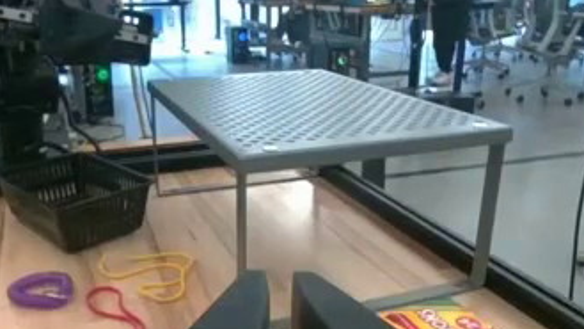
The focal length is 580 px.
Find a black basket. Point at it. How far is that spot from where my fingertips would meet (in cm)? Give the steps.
Where the fingertips would meet: at (289, 293), depth ≈ 10.9 cm
Black basket: at (78, 217), depth ≈ 54.3 cm
Forward = object depth - fingertip depth = 54.3 - 10.9 = 43.4 cm
Right of the fingertips ≈ -15.6 cm
Down from the fingertips ≈ 0.2 cm
Straight-line distance = sqrt(forward^2 + right^2 + down^2) = sqrt(43.4^2 + (-15.6)^2 + 0.2^2) = 46.1 cm
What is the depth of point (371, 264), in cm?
52.1
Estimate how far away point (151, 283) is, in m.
0.493
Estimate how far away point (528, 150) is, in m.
3.598
